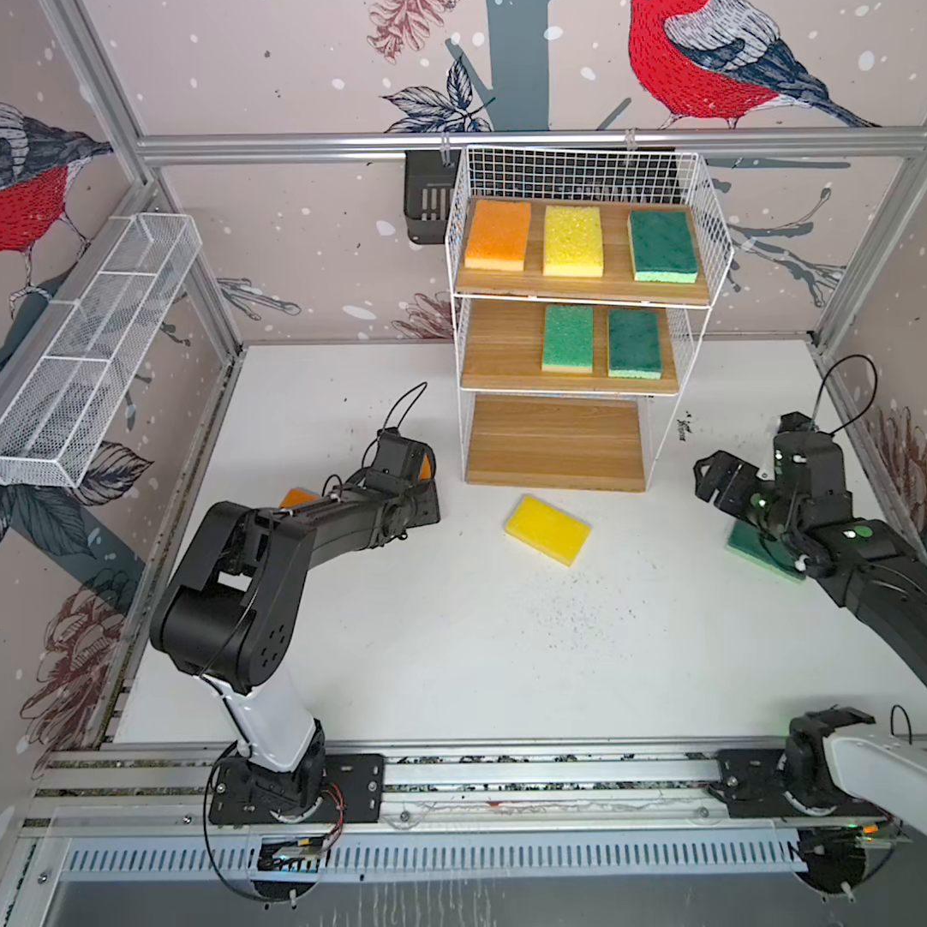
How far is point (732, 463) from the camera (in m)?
0.76
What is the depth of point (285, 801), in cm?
68.0
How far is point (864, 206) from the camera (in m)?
1.06
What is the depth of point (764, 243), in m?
1.12
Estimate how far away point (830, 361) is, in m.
1.27
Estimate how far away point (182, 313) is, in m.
1.14
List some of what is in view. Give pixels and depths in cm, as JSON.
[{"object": "dark green sponge front", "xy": [634, 337], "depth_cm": 86.2}, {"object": "dark green sponge carried", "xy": [662, 248], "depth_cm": 73.4}, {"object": "orange sponge", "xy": [498, 238], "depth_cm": 74.7}, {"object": "top wooden shelf board", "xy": [617, 278], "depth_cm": 72.7}, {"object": "aluminium mounting rail", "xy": [419, 786], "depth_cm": 76.2}]
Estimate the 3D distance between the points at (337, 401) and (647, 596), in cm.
62.8
